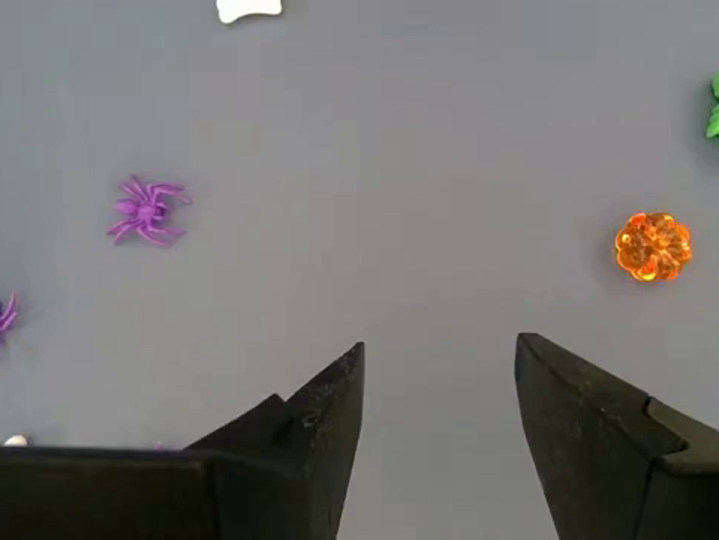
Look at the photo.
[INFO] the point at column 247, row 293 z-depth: 0.177 meters
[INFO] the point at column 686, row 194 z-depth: 0.164 meters
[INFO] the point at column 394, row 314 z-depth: 0.170 meters
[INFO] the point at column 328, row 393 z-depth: 0.076 meters
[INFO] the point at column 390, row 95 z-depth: 0.182 meters
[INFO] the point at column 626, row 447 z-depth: 0.060 meters
